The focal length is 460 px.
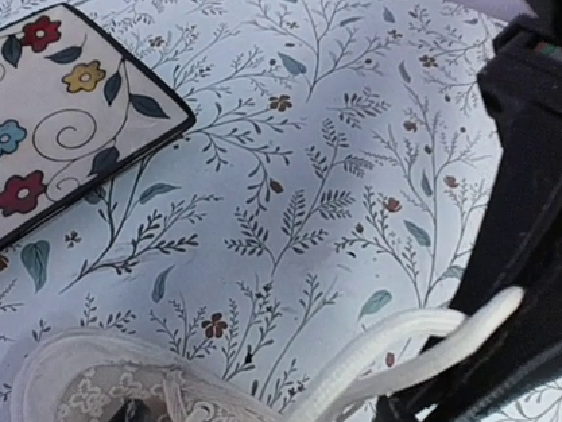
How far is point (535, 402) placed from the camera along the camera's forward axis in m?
0.238

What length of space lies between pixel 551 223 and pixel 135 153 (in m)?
0.247

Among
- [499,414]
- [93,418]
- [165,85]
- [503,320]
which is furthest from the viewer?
[165,85]

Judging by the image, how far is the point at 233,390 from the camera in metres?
0.188

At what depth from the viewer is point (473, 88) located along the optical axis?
0.392 meters

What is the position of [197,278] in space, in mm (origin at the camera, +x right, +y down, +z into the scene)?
(-48, 39, 259)

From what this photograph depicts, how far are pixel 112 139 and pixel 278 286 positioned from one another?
14.6 centimetres

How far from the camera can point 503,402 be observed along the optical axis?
10.2cm

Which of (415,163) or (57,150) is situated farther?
(415,163)

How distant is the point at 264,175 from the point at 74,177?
0.406 ft

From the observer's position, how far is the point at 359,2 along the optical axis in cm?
44.7

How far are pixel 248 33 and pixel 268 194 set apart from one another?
17.7cm

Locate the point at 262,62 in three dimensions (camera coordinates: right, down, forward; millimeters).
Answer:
(-15, -123, 369)

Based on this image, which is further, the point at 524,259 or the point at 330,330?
the point at 330,330

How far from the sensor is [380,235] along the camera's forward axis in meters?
0.291

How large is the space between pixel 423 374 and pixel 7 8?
0.487m

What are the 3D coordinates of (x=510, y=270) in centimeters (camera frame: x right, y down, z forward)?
(4.9, 1.3, 9.1)

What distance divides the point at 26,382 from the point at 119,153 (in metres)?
0.158

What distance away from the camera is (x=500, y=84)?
10.4 cm

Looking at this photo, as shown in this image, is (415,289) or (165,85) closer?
(415,289)

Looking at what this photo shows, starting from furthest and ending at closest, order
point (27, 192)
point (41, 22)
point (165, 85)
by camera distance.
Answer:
point (41, 22) → point (165, 85) → point (27, 192)

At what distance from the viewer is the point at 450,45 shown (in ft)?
1.401

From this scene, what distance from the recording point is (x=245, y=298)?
0.256m
